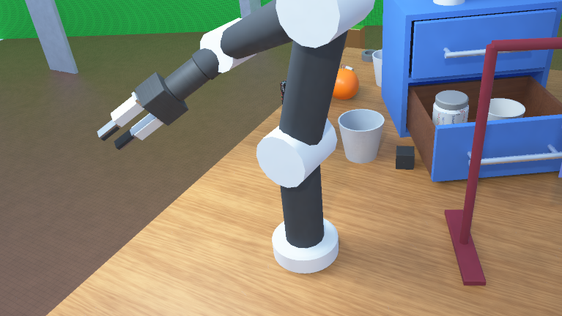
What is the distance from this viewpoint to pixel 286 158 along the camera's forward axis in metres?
0.64

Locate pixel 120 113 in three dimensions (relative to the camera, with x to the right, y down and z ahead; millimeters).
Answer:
(-304, -86, 932)

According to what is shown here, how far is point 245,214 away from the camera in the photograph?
2.885 feet

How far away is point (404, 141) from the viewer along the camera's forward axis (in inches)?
40.76

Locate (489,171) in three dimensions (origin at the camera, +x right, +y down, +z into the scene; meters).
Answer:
(0.376, 0.025, 0.878)

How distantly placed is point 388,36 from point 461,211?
0.45 meters

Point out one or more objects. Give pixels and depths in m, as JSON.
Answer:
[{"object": "cup", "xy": [363, 140], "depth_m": 0.941}]

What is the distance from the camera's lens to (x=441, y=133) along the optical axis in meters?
0.83

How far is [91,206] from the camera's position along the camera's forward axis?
242.5 cm

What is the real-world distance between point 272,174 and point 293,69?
6.33 inches

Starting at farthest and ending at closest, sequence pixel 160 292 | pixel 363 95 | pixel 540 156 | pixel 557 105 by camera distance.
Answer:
1. pixel 363 95
2. pixel 557 105
3. pixel 540 156
4. pixel 160 292

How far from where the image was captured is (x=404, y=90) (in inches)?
38.91

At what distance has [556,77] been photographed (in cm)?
122.4

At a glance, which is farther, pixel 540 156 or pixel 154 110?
pixel 154 110

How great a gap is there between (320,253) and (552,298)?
32.4 centimetres

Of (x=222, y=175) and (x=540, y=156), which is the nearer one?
(x=540, y=156)

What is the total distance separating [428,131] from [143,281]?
21.87 inches

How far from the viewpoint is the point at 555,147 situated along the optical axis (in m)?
0.85
